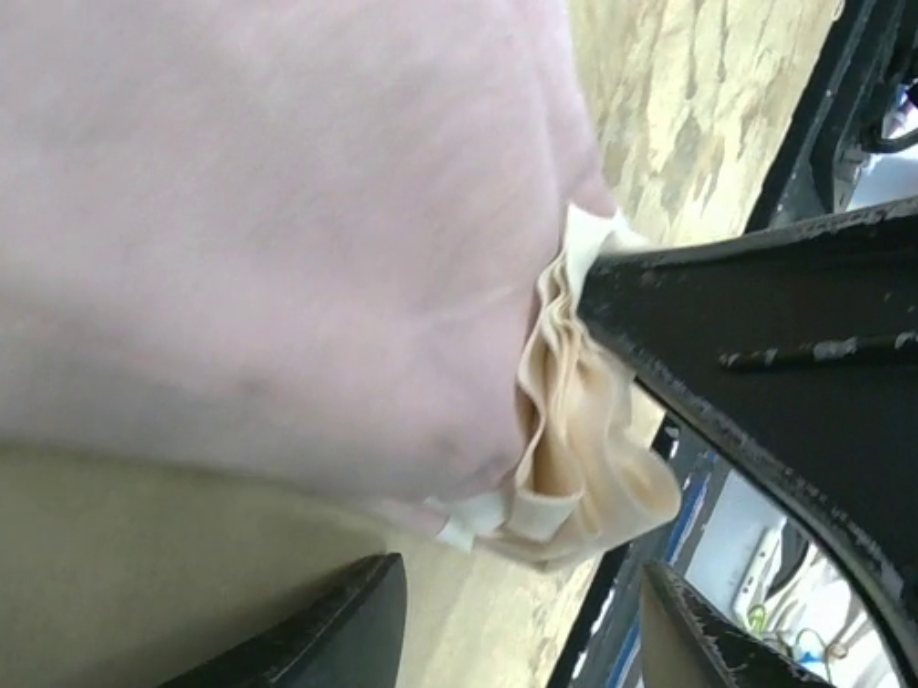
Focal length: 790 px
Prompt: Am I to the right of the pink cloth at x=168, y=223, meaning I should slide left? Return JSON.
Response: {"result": true}

